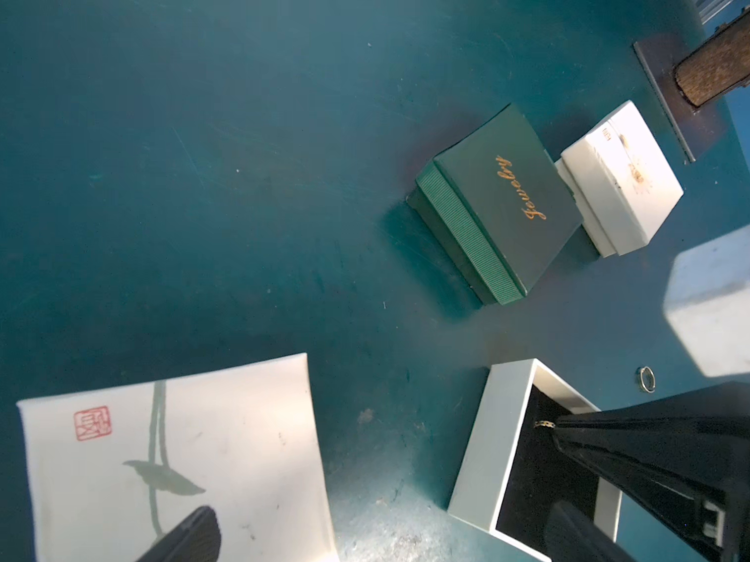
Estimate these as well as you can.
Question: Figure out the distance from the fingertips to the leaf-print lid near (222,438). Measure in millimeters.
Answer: About 61 mm.

